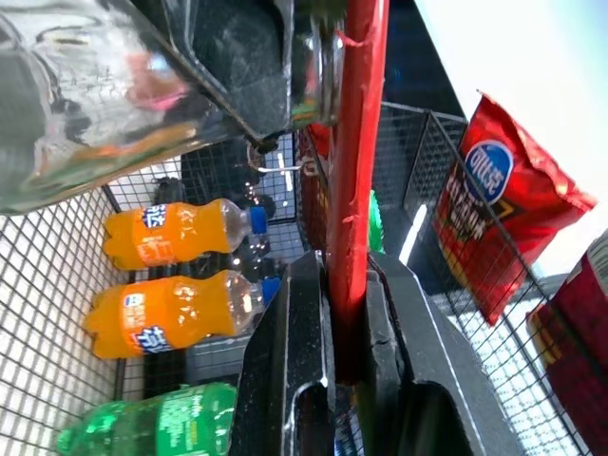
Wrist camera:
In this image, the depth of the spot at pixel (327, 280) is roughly 7.7 cm.
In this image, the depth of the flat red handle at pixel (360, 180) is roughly 6.1 cm.
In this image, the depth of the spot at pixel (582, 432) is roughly 24.7 cm.
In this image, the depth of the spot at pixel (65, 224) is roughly 28.6 cm.
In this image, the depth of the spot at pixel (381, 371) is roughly 6.0 cm.
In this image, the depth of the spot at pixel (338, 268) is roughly 6.8 cm.
